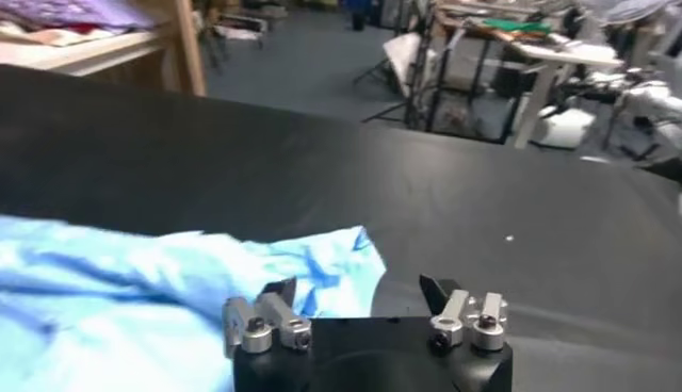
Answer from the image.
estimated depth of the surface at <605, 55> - 4 ft
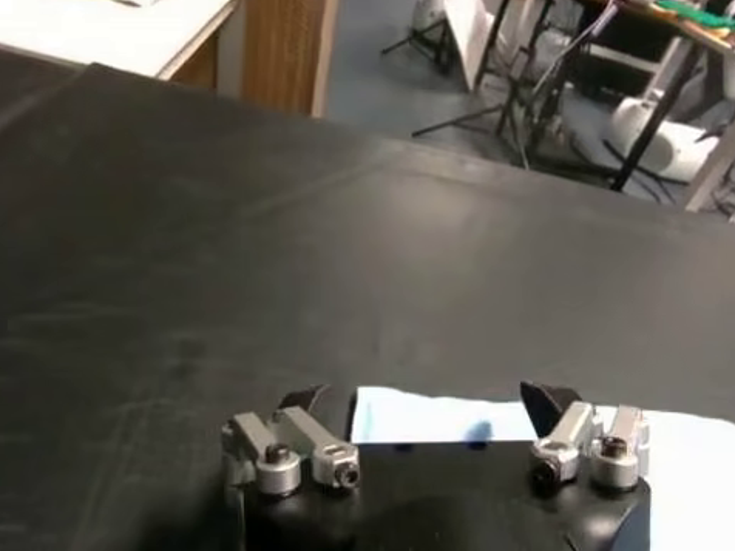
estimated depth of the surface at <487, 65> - 10 ft
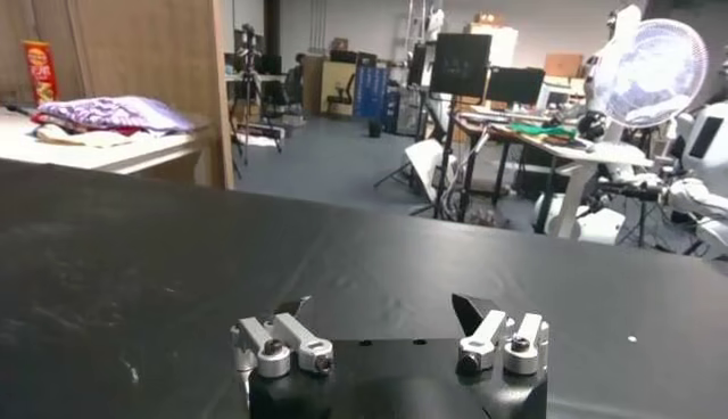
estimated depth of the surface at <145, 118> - 3 ft
